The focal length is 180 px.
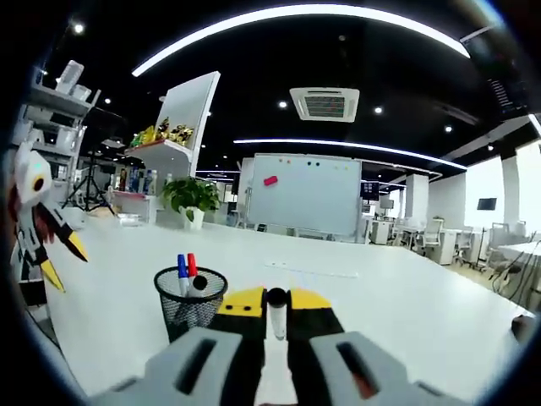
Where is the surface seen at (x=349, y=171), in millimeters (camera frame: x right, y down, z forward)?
(539, -249, 1291)

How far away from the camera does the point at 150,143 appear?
37.55 inches

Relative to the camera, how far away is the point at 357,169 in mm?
1275

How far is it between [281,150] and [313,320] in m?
5.27

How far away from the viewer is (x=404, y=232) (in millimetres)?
3760

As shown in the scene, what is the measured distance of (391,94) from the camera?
78.50 inches

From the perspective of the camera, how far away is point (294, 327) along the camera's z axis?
63mm

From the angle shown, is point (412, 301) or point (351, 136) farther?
point (351, 136)

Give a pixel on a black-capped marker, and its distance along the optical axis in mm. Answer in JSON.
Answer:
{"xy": [199, 284], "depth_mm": 137}

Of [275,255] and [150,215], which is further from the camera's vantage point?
[150,215]

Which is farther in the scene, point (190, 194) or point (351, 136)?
point (351, 136)

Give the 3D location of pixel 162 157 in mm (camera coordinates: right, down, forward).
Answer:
(-942, -368, 1173)

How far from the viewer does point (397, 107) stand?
7.370ft

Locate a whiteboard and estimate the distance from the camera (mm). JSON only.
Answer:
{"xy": [307, 194], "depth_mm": 1370}

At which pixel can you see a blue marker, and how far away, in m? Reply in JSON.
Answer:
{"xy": [183, 272], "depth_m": 0.187}

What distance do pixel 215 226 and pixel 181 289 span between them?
104.8 centimetres

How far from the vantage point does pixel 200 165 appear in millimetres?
6070

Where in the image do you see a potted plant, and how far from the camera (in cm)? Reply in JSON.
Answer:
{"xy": [189, 200], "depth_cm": 87.5}

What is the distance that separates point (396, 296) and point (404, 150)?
14.802ft

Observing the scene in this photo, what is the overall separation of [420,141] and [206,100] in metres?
4.25

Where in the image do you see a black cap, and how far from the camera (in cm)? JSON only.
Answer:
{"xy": [276, 296], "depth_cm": 10.7}

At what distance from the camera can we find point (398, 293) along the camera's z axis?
33.0cm
